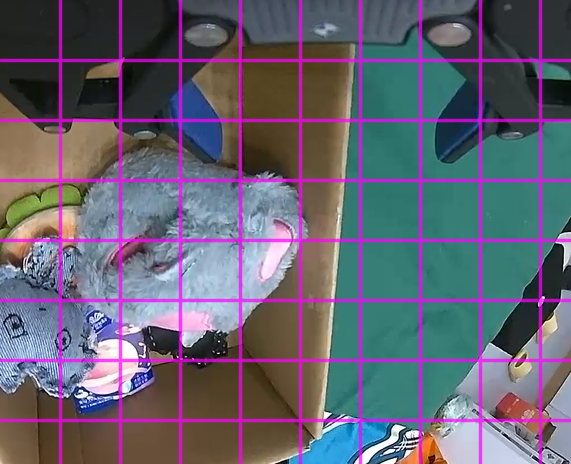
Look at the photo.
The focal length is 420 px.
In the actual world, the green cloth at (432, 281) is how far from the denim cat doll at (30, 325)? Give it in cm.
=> Approx. 32.6 cm
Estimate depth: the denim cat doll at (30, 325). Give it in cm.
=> Approx. 13.3 cm
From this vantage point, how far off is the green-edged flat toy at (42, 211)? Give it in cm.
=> Approx. 15.5 cm
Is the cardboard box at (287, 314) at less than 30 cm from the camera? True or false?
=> True
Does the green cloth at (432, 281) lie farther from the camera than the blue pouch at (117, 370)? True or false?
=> True
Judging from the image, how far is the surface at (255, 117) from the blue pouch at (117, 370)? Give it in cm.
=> Approx. 14.5 cm
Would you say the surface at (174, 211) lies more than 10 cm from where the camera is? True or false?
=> True
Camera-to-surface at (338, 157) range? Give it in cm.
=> Approx. 14.2 cm
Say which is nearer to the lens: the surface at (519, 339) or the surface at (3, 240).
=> The surface at (3, 240)
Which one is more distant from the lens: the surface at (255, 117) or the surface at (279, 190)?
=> The surface at (255, 117)
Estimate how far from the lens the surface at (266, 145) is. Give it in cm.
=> Approx. 18.5 cm
